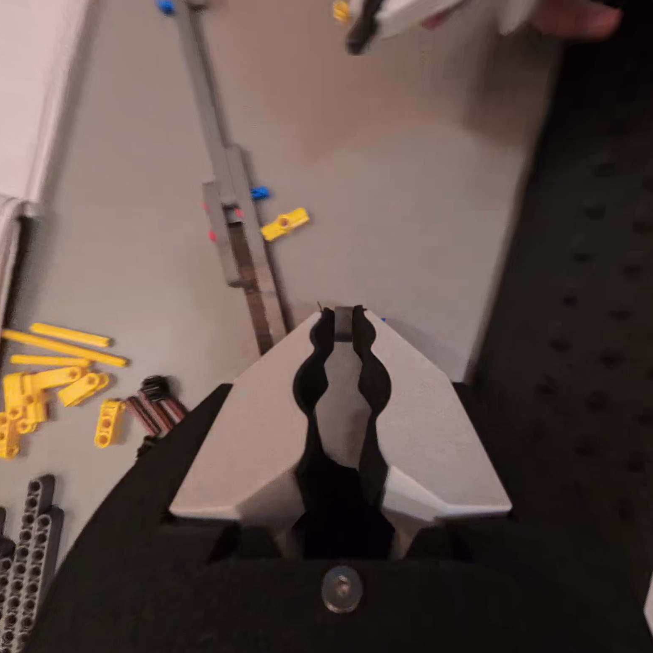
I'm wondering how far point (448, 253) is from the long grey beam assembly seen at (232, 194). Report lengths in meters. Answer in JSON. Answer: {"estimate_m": 0.116}
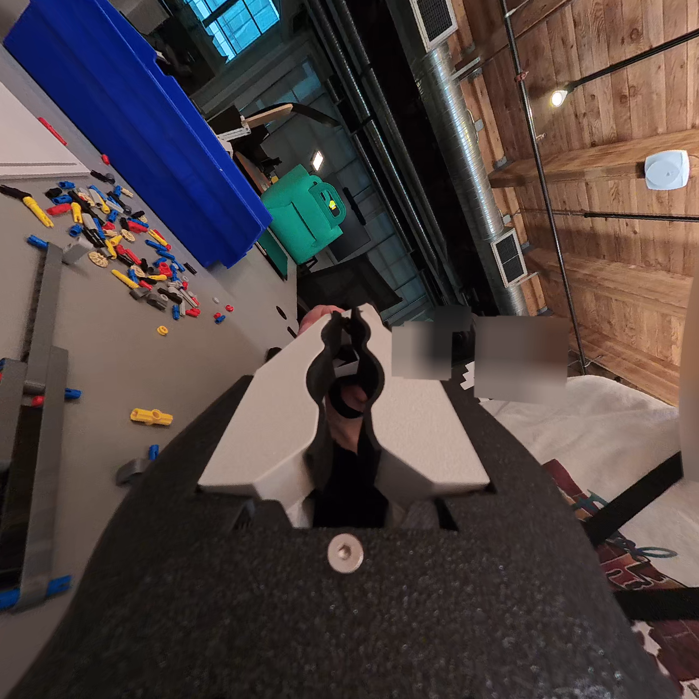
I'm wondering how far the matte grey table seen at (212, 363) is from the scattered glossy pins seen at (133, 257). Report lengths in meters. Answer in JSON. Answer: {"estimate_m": 0.121}
